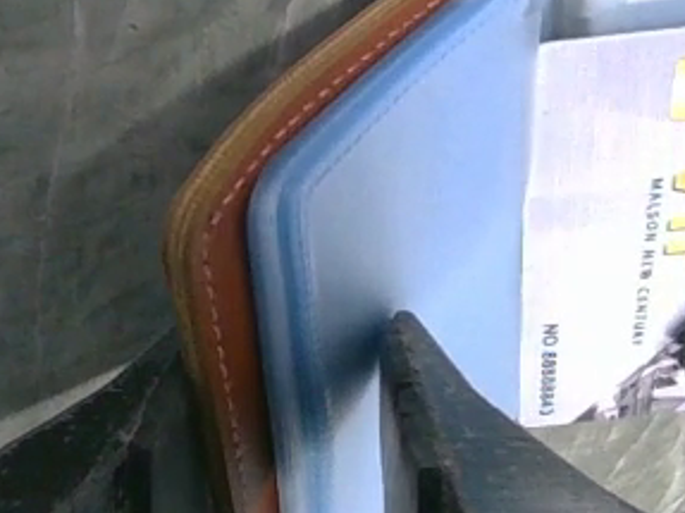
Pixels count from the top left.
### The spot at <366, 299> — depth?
5.5 inches

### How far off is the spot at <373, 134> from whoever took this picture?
5.0 inches

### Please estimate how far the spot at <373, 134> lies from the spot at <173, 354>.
1.4 inches

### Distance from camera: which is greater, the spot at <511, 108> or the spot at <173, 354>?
the spot at <511, 108>

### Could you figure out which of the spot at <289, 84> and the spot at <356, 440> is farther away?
the spot at <356, 440>

